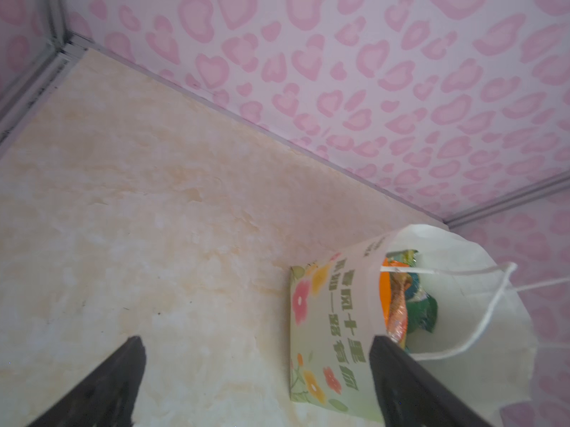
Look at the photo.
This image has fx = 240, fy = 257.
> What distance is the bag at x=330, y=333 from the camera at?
278 millimeters
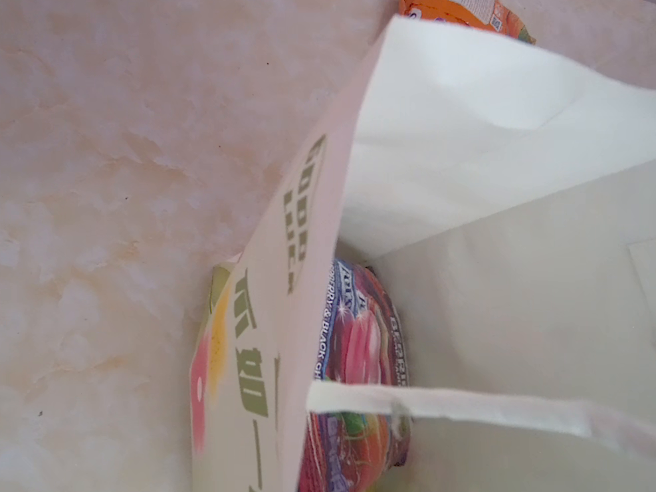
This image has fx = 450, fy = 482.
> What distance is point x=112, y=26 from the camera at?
331 millimeters
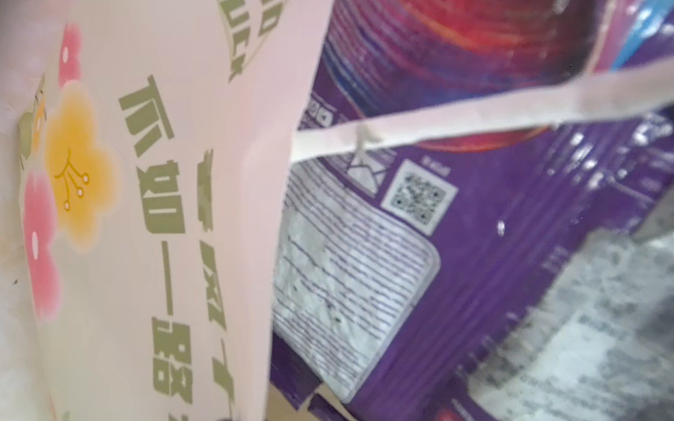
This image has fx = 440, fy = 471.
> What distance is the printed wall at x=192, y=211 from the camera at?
106 millimeters
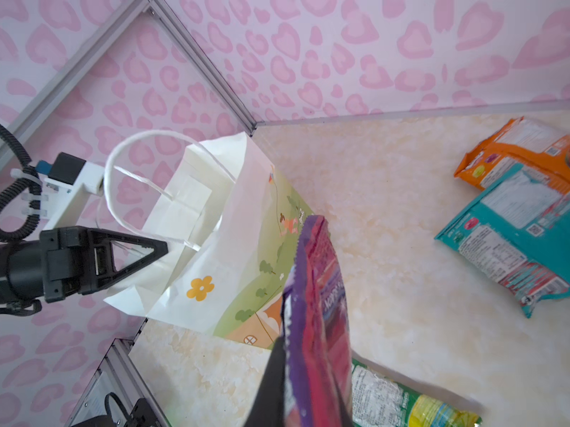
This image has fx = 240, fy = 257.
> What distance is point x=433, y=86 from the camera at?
452 millimeters
